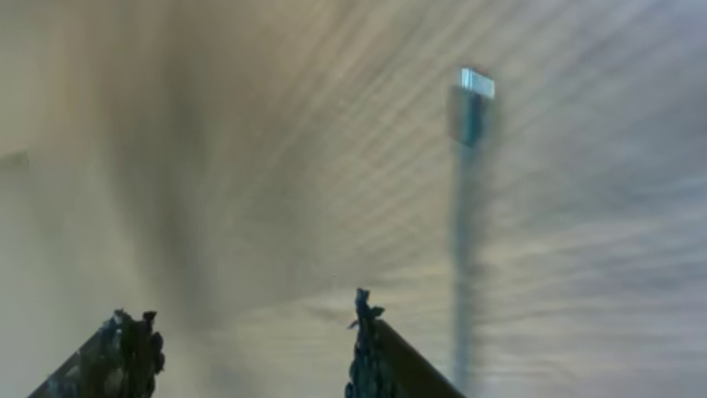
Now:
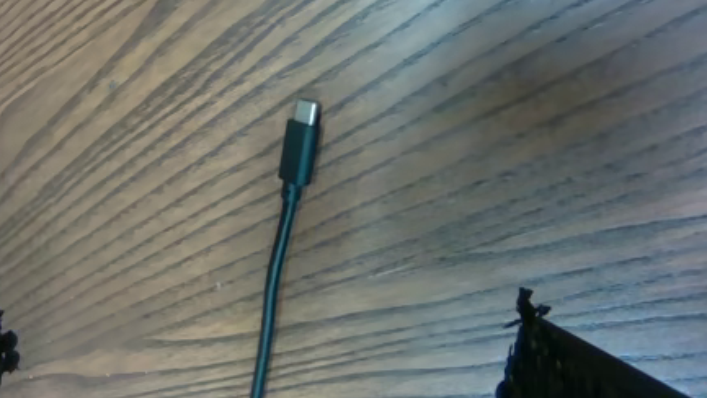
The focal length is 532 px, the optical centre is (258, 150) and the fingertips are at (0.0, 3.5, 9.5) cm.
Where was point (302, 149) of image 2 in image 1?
[465, 113]
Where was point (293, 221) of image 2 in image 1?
[469, 175]
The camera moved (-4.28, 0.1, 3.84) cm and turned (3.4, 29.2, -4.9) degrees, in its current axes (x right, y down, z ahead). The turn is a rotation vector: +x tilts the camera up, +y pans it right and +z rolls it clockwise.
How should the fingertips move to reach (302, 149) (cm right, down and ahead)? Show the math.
Match in image 1: (465, 113)
Lens distortion: small
With the camera's turn undone = (465, 113) rotated by (-3.4, -29.2, 4.9) degrees = (185, 152)
Disparity in x = 185 − 302 = -117 px
Pixels from centre = 185 − 258 = -73 px
Depth = (focal length × move right − pixels from centre × move ahead) ÷ disparity = (532 × (-4.28) − (-73) × 3.84) ÷ (-117) = (-2276.96 − (-280.32)) ÷ (-117) = -1996.64 ÷ (-117) = 17.1 cm
Right of the camera = (x − centre x) × depth ÷ focal length = (302 − 258) × 17.1 ÷ 532 = 1.4 cm
Down from the camera = (y − centre y) × depth ÷ focal length = (149 − 150) × 17.1 ÷ 532 = 0.0 cm
From the fingertips = (right, down, depth) − fingertips = (1.4, 0.0, 17.1) − (0.0, 3.5, 9.5) = (1.4, -3.5, 7.6) cm
Between the fingers? no
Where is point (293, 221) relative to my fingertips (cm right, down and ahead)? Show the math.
Match in image 1: (469, 175)
Lens distortion: small
With the camera's turn undone = (469, 175) rotated by (-3.4, -29.2, 4.9) degrees = (184, 210)
Disparity in x = 184 − 293 = -109 px
Pixels from centre = 184 − 258 = -74 px
Depth = (focal length × move right − pixels from centre × move ahead) ÷ disparity = (532 × (-4.28) − (-74) × 3.84) ÷ (-109) = (-2276.96 − (-284.16)) ÷ (-109) = -1992.8 ÷ (-109) = 18.3 cm
Right of the camera = (x − centre x) × depth ÷ focal length = (293 − 258) × 18.3 ÷ 532 = 1.2 cm
Down from the camera = (y − centre y) × depth ÷ focal length = (221 − 150) × 18.3 ÷ 532 = 2.4 cm
From the fingertips = (right, down, depth) − fingertips = (1.2, 2.4, 18.3) − (0.0, 3.5, 9.5) = (1.2, -1.1, 8.8) cm
Between the fingers? no
